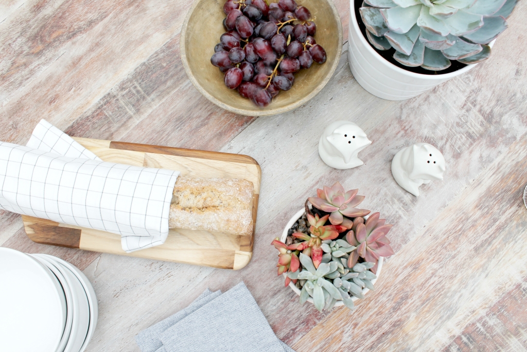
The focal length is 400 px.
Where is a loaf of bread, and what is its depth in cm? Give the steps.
Position in the image: (213, 204)
Endpoints: (172, 202), (251, 207)
Size in the image = sqrt((251 - 172)**2 + (207 - 202)**2) = 79 px
Actual size ~ 12.1 cm
Distance = focal length * actual size / size in the image = 400 * 12.1 / 79 = 61.3 cm
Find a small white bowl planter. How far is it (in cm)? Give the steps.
Position in the image: (292, 284)
Endpoints: (283, 232), (365, 294)
Size in the image = sqrt((365 - 283)**2 + (294 - 232)**2) = 103 px
Actual size ~ 14.8 cm
Distance = focal length * actual size / size in the image = 400 * 14.8 / 103 = 57.5 cm
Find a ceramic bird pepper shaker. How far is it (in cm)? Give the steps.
Position in the image: (417, 166)
Endpoints: (393, 178), (442, 154)
Size in the image = sqrt((442 - 393)**2 + (178 - 154)**2) = 55 px
Actual size ~ 7.7 cm
Distance = focal length * actual size / size in the image = 400 * 7.7 / 55 = 56.0 cm
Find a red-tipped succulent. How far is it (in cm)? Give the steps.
Position in the image: (338, 204)
Endpoints: (311, 197), (366, 215)
Size in the image = sqrt((366 - 311)**2 + (215 - 197)**2) = 58 px
Actual size ~ 7.4 cm
Distance = focal length * actual size / size in the image = 400 * 7.4 / 58 = 51.0 cm
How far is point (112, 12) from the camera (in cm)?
69.9
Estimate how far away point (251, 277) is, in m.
0.658
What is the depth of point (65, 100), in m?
0.695
